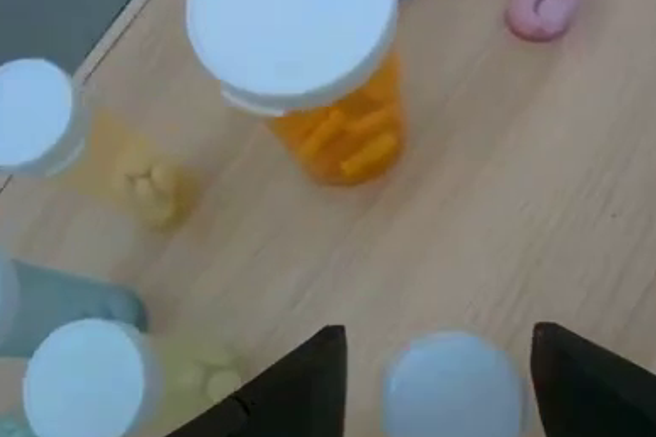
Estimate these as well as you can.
The lateral correction needed for the yellow bottle at (38, 131) is to the left.
The gap between the jaw tips and the white round cap at (90, 385) is about 2.7 inches.
In the pointing direction, the distance still to close between the jaws and the yellow bottle at (38, 131) is 1.0 inches.
On the wrist cam picture, the yellow bottle at (38, 131) is away from where the fingers aim, vertically, by 1.6 inches up.
